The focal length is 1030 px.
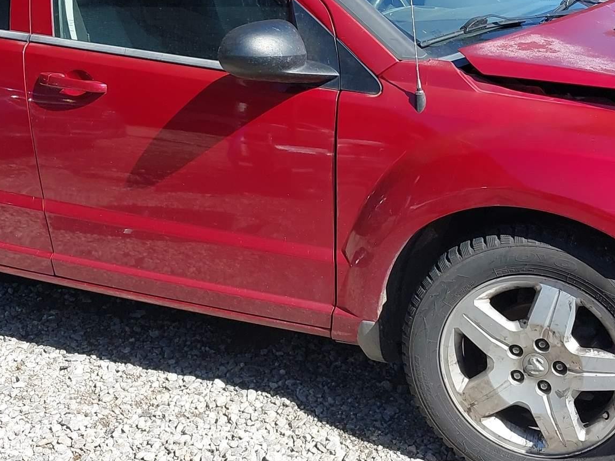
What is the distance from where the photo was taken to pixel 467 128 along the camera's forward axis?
2922mm

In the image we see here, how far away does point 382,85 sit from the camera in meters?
3.05

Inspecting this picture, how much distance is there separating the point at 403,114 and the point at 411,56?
199mm

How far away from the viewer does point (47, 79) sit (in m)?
3.61

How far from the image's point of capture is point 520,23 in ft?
11.3

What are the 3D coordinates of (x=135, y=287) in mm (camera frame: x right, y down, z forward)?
(-616, 202, 3706)

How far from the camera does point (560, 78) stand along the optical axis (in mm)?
2877

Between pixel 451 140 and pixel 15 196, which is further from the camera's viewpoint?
pixel 15 196

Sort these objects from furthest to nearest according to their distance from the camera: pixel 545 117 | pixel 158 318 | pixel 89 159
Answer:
pixel 158 318
pixel 89 159
pixel 545 117

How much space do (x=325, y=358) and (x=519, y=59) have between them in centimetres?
155

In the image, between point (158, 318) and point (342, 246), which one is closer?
point (342, 246)

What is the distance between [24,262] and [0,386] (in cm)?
47

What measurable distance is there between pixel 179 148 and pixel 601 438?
1.59 meters

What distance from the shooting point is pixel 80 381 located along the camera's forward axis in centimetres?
392

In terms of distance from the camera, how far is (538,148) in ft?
9.25

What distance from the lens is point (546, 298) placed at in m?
2.89

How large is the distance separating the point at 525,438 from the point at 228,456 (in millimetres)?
969

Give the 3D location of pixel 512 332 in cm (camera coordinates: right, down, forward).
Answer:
(59, 29, 295)

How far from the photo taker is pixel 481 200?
2.89 metres

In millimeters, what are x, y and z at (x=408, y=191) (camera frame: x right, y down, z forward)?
(294, -114, 2999)

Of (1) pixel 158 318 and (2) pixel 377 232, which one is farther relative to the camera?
(1) pixel 158 318

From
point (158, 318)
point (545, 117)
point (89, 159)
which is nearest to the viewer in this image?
point (545, 117)

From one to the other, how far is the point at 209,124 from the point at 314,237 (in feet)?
1.65
